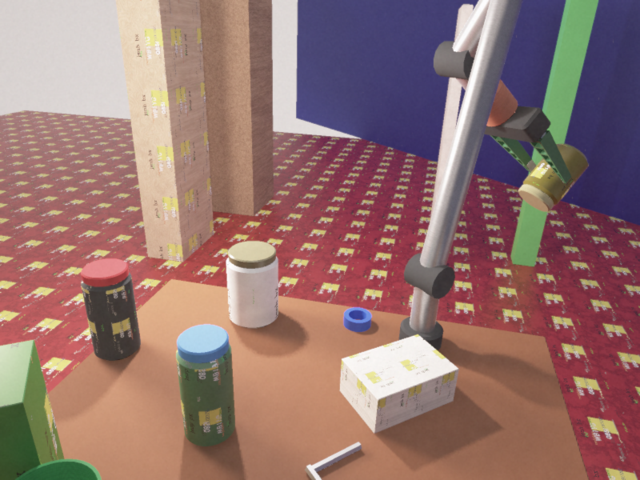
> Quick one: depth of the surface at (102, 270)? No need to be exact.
711 mm
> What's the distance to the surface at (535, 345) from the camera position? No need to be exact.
826 mm
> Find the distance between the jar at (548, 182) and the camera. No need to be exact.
862 mm
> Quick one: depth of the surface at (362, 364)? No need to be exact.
675 mm
